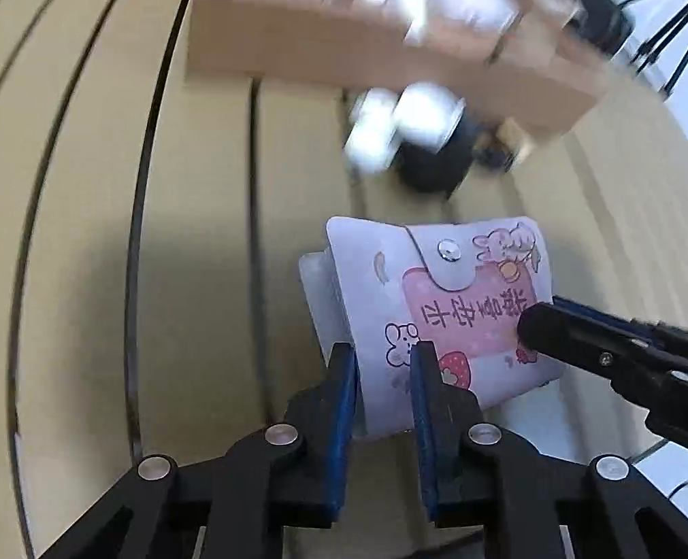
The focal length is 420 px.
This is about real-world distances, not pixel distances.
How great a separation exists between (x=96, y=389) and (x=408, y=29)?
0.23 metres

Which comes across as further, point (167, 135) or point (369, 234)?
point (167, 135)

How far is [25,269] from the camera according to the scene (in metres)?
0.15

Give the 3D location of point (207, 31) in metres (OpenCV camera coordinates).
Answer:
(-0.073, -0.124, 0.180)

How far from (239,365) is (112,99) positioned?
161 millimetres

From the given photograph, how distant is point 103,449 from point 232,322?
0.265 ft

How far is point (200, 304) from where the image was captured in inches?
6.94

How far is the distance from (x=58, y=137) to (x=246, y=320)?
143mm

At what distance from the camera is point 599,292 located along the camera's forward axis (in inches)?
10.61

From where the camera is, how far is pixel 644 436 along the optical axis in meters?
0.23

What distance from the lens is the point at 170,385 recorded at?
0.523 feet

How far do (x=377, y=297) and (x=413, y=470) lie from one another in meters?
0.09

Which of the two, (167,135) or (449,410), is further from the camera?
(167,135)

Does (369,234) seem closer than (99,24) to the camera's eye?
Yes

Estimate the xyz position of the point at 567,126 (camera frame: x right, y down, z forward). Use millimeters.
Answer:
(189, -129, 304)

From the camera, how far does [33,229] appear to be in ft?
0.52

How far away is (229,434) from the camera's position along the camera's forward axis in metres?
0.16

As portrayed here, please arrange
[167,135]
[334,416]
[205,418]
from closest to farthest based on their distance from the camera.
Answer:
[334,416] → [205,418] → [167,135]

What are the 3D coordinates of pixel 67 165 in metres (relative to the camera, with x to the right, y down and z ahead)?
(-0.142, -0.054, 0.173)

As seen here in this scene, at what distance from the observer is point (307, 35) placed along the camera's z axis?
19.5 cm

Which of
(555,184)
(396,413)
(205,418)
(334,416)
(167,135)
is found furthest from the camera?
(555,184)

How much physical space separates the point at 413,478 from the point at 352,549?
0.04 meters

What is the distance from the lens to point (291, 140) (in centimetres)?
22.3
